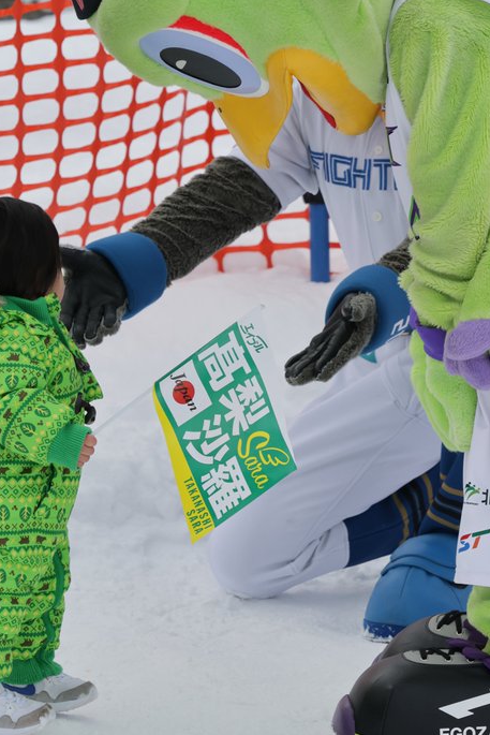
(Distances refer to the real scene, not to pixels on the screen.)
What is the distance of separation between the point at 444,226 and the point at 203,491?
2.72ft

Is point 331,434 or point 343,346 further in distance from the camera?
point 331,434

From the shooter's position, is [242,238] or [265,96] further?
[242,238]

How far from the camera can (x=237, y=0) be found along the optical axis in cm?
428

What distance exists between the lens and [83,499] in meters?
6.87

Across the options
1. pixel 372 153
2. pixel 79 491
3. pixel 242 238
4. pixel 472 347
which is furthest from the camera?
pixel 242 238

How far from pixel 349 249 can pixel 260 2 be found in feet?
5.39

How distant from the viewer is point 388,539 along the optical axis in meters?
6.48

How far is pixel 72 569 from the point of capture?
21.1ft

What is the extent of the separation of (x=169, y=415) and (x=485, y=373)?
2.74 ft

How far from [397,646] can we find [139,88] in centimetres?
836

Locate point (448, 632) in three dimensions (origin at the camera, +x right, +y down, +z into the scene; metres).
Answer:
(0.30, 0.38, 4.70)

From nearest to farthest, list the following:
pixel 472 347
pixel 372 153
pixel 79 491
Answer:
pixel 472 347 → pixel 372 153 → pixel 79 491

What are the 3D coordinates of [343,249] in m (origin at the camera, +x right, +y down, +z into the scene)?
(0.18, -0.22, 6.04)

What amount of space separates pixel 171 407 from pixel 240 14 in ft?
2.90

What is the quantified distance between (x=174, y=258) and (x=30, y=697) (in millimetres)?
1149

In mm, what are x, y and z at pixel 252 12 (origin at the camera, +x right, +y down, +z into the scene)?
(10, -473, 4306)

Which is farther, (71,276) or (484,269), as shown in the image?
(71,276)

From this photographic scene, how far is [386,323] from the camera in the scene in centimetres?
482

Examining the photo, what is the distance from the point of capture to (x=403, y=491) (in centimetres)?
655

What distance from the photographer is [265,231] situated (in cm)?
922

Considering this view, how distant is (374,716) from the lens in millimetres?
4516

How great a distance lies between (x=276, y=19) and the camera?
4.31 meters
